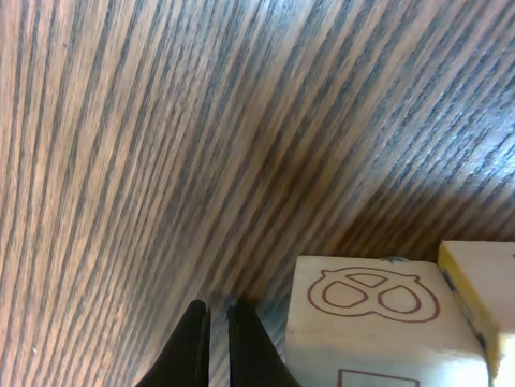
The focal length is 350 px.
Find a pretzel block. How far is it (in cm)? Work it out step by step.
Position in the image: (381, 333)
Opposite edges: (288, 321), (465, 321)
Span in pixels = 465 - 288 = 177 px
Real span ≈ 3.0 cm
Distance from the camera = focal length · real span / span in pixels = 350 · 3.0 / 177 = 5.9 cm
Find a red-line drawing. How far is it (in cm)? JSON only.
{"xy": [364, 291], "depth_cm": 6.9}
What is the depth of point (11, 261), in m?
0.12
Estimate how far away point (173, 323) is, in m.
0.11
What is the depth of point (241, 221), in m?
0.09
